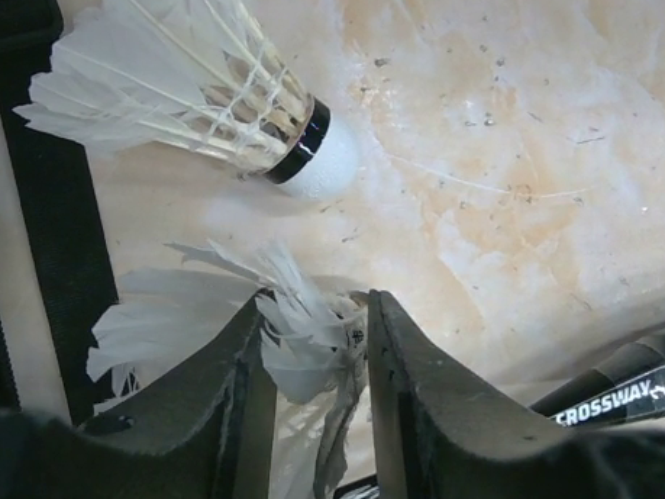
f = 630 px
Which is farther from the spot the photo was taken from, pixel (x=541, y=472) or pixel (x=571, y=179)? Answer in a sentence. My answer is pixel (x=571, y=179).
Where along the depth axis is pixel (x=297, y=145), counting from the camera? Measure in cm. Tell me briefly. Looks like 16.2 cm.
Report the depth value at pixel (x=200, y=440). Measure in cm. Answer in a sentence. The camera is 6.9 cm from pixel (x=200, y=440).
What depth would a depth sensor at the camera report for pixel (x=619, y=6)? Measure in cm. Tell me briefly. Roughly 22.2 cm.
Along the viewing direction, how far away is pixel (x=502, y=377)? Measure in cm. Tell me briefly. Approximately 21.0 cm.
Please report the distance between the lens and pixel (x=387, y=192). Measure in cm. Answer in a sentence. I'd say 19.8 cm.
